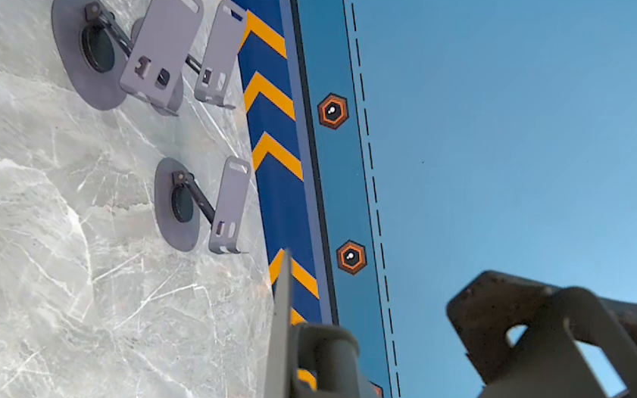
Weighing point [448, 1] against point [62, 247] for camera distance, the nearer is point [62, 247].
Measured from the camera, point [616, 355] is 105 mm away.
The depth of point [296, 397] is 85 mm.
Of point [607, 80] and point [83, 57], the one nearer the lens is point [83, 57].
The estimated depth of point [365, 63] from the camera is 719 mm.
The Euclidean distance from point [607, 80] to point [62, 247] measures 621 mm.
